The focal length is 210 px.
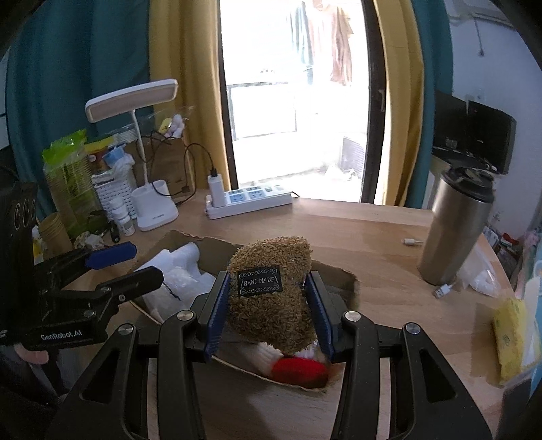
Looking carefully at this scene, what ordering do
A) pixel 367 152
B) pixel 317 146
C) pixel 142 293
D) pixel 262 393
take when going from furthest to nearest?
1. pixel 317 146
2. pixel 367 152
3. pixel 262 393
4. pixel 142 293

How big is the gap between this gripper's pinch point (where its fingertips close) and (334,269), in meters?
0.108

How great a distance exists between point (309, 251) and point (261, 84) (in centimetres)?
163.4

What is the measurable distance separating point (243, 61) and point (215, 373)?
1.758 m

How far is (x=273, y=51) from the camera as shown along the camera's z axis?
1.158 m

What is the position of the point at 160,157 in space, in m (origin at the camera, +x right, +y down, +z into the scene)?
(-0.266, -0.159, 0.449)

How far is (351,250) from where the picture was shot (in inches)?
12.92

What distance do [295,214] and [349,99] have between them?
4.527 feet

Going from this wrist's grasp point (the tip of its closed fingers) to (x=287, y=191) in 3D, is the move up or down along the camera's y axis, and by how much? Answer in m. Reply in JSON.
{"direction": "up", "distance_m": 0.105}

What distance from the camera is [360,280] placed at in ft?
0.894

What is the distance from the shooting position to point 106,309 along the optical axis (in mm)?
92

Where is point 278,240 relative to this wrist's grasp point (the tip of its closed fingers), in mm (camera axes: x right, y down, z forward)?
(6, -25, 5)

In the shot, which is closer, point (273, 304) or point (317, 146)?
point (273, 304)

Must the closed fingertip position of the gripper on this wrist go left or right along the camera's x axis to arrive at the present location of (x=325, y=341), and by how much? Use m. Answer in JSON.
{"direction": "right", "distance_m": 0.022}

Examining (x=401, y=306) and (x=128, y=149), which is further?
(x=128, y=149)

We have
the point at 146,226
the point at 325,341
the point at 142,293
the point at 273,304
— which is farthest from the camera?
the point at 146,226

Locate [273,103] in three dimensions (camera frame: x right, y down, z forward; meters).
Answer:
(0.047, -0.918, 1.444)

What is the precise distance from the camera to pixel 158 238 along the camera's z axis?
0.394 m

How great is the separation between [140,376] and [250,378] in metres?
0.168

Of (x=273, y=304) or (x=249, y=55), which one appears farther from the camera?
(x=249, y=55)

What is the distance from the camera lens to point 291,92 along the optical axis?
1.353 metres

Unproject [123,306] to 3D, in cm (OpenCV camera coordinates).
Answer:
(-22.6, 13.3, 24.9)

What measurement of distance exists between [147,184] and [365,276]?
0.493 meters

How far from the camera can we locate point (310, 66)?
1160 mm

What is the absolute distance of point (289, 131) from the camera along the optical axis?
1.585 m

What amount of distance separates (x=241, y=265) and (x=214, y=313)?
0.042 meters

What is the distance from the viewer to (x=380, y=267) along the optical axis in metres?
0.285
